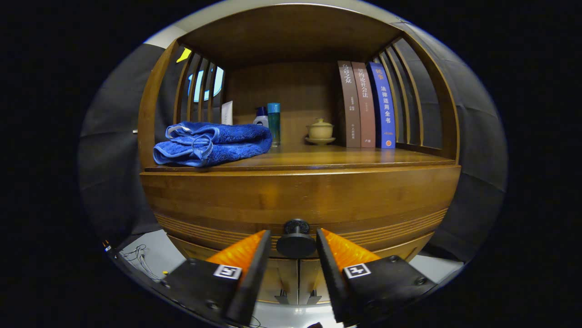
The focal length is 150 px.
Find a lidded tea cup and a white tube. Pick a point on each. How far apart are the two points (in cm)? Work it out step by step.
Lidded tea cup: pixel (320, 131), depth ~ 37.9 cm
White tube: pixel (227, 112), depth ~ 39.0 cm
Difference in the image plane ~ 28.7 cm
Depth difference = 39.0 - 37.9 = 1.1 cm
Straight-line distance = sqrt(difference in the image plane**2 + depth difference**2) = sqrt(28.7**2 + 1.1**2) = 28.7 cm
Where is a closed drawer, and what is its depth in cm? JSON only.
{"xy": [299, 200], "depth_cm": 14.3}
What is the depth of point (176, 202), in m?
0.15
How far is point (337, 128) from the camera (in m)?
0.41
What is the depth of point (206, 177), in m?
0.14
